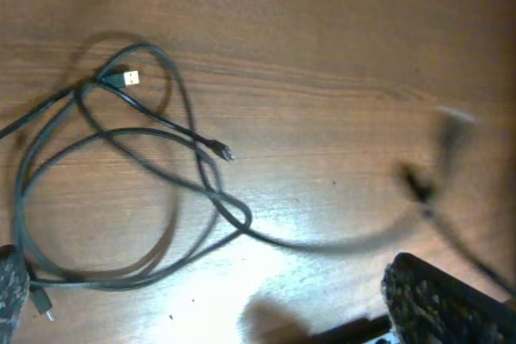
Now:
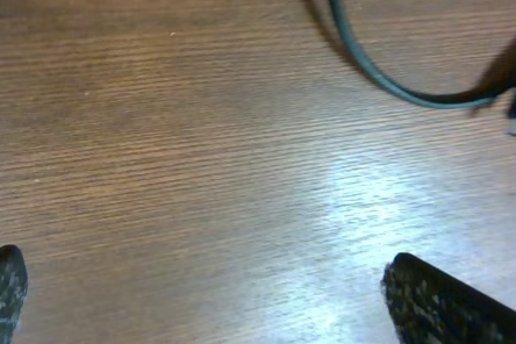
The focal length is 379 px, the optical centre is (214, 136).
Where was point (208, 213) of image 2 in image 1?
[142, 192]
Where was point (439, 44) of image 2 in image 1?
[257, 121]
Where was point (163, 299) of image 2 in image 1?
[115, 237]
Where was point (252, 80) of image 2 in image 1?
[168, 130]
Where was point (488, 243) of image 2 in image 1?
[285, 225]
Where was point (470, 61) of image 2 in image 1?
[272, 130]
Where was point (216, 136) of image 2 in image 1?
[150, 154]
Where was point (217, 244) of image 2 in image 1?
[145, 210]
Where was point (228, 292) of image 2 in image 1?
[149, 237]
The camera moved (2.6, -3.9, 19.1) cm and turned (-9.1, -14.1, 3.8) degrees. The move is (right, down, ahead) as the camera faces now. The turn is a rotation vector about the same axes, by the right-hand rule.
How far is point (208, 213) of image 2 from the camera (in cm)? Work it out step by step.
Same point in image 1: (142, 192)
Lens distortion: small
Without the rotation = (142, 192) rotated by (9.1, 14.1, -3.8) degrees = (238, 132)
Shift in y = 132 - 213 = -81 px
Pixels from centre = 132 - 136 = -4 px
Depth = (focal length · move down - pixels from centre · move ahead) / shift = (379 · (-3.9) - (-4) · 19.1) / (-81) = (-1478.1 - (-76.4)) / (-81) = -1401.7 / (-81) = 17.3 cm
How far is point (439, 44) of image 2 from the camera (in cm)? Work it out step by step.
Same point in image 1: (257, 121)
Lens distortion: small
Without the rotation = (257, 121) rotated by (9.1, 14.1, -3.8) degrees = (355, 50)
Shift in x = 355 - 439 = -84 px
Pixels from centre = 355 - 214 = 141 px
Depth = (focal length · move right - pixels from centre · move ahead) / shift = (379 · 2.6 - 141 · 19.1) / (-84) = (985.4 - 2693.1) / (-84) = -1707.7 / (-84) = 20.3 cm
